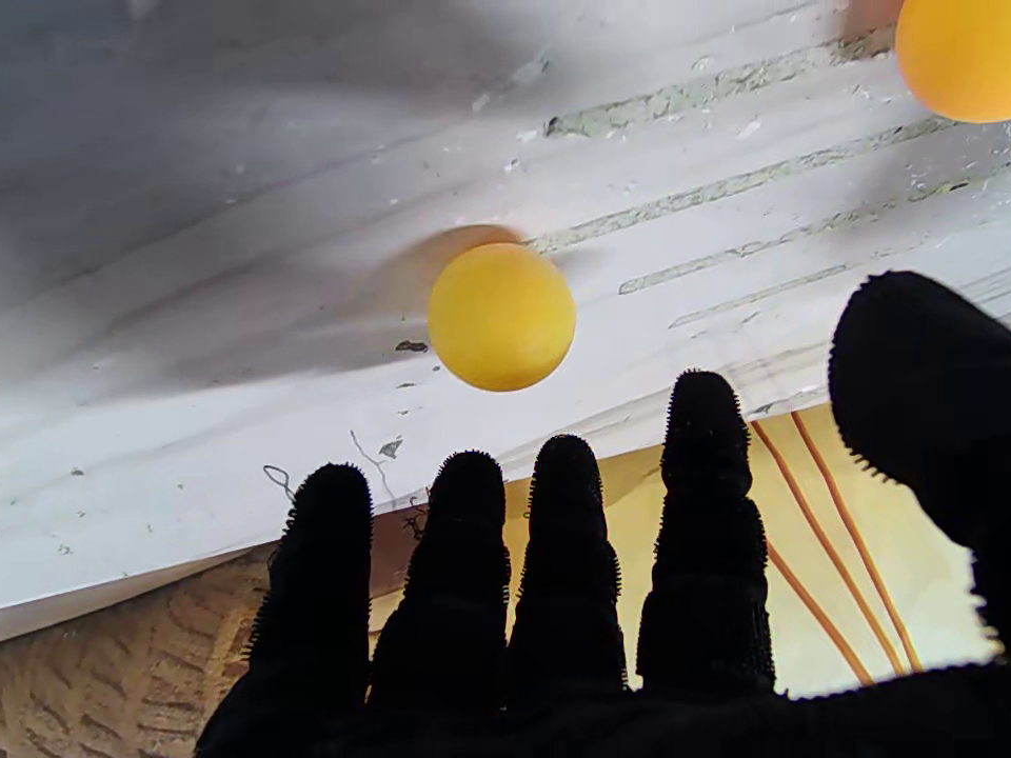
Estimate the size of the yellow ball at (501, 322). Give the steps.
Physical size: about 3.8 cm
Endpoints: (501, 243), (501, 391)
Size in the image = 391 - 243 = 148 px
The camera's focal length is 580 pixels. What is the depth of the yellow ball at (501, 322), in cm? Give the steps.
Distance from the camera = focal length * physical size / size in the image = 580 * 3.8 / 148 = 14.9 cm
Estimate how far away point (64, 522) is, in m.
0.219
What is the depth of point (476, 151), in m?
0.126
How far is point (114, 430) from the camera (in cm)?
17.4
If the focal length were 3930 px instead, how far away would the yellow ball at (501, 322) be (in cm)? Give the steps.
Distance from the camera = focal length * physical size / size in the image = 3930 * 3.8 / 148 = 100.9 cm
